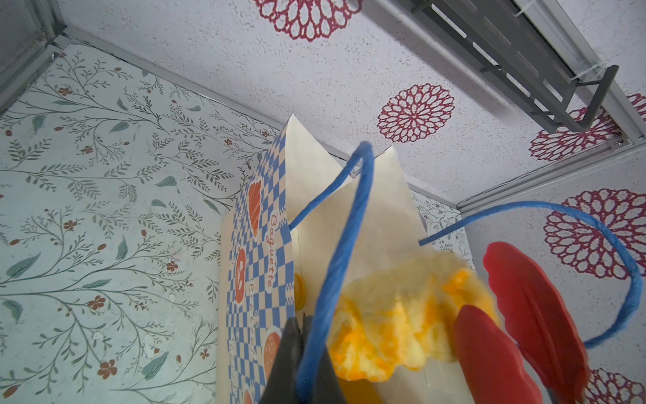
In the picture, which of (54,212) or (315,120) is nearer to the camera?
(54,212)

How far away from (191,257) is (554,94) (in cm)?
66.8

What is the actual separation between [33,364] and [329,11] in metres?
0.60

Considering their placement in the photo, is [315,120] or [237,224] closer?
[237,224]

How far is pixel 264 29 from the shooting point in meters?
0.40

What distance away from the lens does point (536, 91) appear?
0.38 meters

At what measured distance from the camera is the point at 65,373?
0.771 ft

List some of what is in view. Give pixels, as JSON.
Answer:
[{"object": "pale yellow pastry", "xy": [395, 316]}]

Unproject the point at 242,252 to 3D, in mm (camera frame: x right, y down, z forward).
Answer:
(-89, 52, 244)

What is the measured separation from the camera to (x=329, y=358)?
0.07 meters

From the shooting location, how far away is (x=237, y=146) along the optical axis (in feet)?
1.52

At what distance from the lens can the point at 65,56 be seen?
0.35 meters

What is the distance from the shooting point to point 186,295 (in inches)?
12.69

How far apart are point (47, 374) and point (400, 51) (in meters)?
0.67

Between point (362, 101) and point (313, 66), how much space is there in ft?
0.45

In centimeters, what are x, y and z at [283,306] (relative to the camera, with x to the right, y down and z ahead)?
(-2.5, 6.0, 14.0)

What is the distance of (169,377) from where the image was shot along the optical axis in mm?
282

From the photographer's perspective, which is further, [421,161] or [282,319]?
[421,161]
